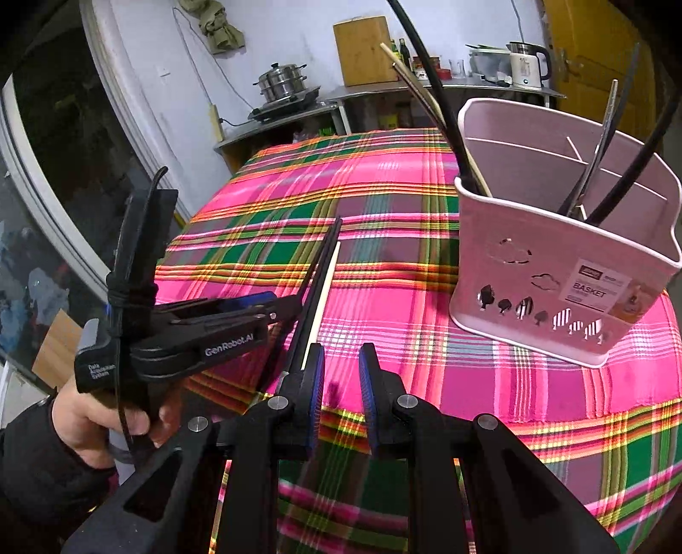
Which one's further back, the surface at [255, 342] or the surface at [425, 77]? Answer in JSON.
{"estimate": "surface at [425, 77]"}
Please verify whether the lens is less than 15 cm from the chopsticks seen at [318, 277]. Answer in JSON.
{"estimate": false}
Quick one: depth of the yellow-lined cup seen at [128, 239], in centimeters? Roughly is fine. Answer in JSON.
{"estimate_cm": null}
